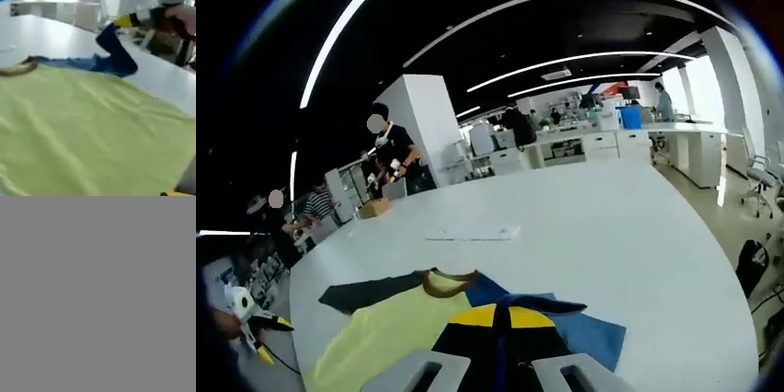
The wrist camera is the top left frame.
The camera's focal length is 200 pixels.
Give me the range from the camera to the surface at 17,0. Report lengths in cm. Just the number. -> 251.2
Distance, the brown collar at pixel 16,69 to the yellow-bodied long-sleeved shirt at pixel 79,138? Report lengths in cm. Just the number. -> 24.8
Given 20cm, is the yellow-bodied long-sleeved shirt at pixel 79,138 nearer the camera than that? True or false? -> false
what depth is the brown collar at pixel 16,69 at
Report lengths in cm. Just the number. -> 42.2
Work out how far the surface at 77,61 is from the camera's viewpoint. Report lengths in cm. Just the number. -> 53.4
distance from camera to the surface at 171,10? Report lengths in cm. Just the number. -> 40.3
